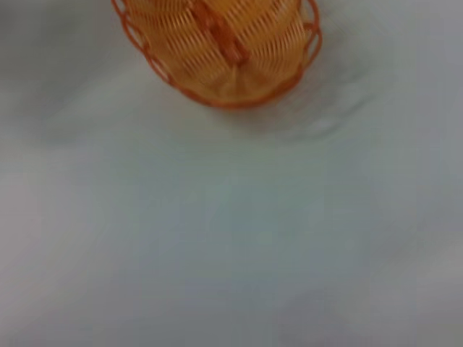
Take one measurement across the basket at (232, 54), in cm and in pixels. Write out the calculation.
Actual size ≈ 12.9 cm
Edges: (144, 54), (317, 54)
Apparent size = 317 - 144 = 173 px
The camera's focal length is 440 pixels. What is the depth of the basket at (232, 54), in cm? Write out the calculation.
Depth = focal length · actual size / apparent size = 440 · 12.9 / 173 = 32.8 cm
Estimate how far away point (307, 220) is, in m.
0.286
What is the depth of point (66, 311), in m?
0.283
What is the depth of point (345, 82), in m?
0.319
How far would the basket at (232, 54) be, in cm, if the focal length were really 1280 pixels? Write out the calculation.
Depth = focal length · actual size / apparent size = 1280 · 12.9 / 173 = 95.4 cm
